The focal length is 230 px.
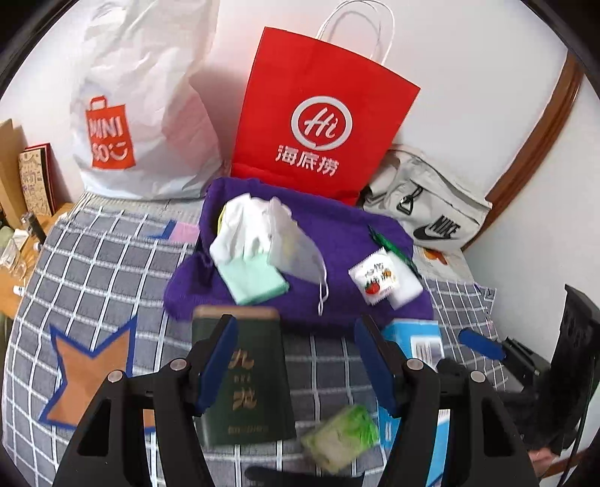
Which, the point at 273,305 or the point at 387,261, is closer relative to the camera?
the point at 273,305

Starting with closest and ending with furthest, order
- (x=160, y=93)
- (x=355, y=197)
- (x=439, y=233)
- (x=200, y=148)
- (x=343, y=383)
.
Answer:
1. (x=160, y=93)
2. (x=343, y=383)
3. (x=200, y=148)
4. (x=355, y=197)
5. (x=439, y=233)

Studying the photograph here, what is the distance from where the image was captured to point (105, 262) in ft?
0.722

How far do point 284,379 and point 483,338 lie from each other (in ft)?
0.655

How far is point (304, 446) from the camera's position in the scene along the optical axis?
7.11 inches

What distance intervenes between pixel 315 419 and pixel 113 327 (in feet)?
0.792

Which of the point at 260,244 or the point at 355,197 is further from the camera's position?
the point at 355,197

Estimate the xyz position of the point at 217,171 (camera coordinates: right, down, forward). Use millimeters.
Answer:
(-127, -144, 336)

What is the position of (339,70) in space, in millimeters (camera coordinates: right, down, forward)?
(55, -240, 214)

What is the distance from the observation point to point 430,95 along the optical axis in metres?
0.314

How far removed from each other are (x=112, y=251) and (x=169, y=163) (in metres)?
0.137

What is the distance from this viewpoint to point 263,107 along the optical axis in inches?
10.19

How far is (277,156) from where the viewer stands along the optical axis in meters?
0.322

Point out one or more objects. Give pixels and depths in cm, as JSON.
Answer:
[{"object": "folded purple towel", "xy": [338, 232], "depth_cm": 38.0}]

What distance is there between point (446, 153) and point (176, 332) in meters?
0.627

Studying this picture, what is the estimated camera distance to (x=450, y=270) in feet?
1.501

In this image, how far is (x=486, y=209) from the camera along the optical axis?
41.5 centimetres

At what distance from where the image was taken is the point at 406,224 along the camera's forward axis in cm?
41.0
